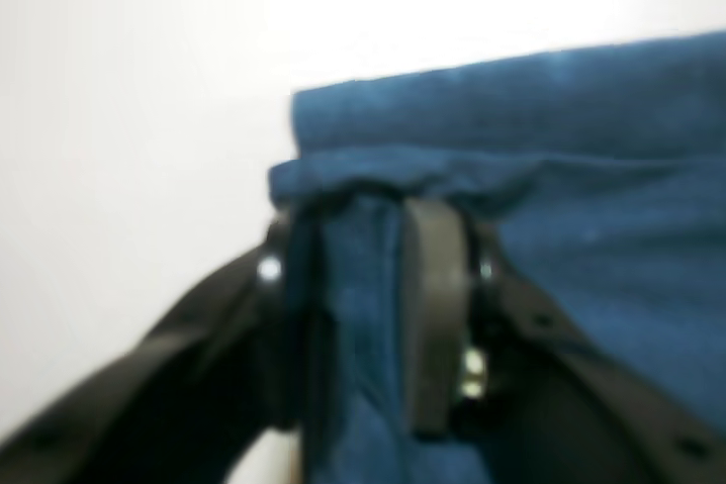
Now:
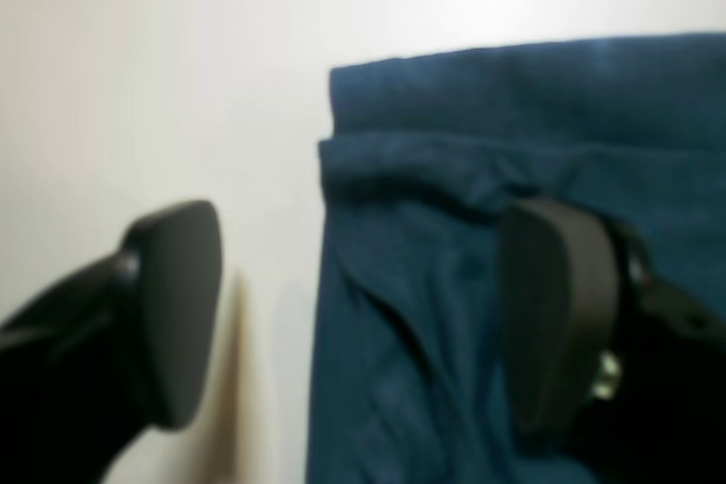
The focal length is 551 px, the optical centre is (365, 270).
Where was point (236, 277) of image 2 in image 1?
hidden
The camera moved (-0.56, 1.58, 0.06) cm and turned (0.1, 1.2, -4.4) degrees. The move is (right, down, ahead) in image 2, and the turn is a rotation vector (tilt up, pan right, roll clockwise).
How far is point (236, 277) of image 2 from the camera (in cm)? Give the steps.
Match in image 1: hidden, so can't triangulate
Estimated depth ≈ 13.7 cm
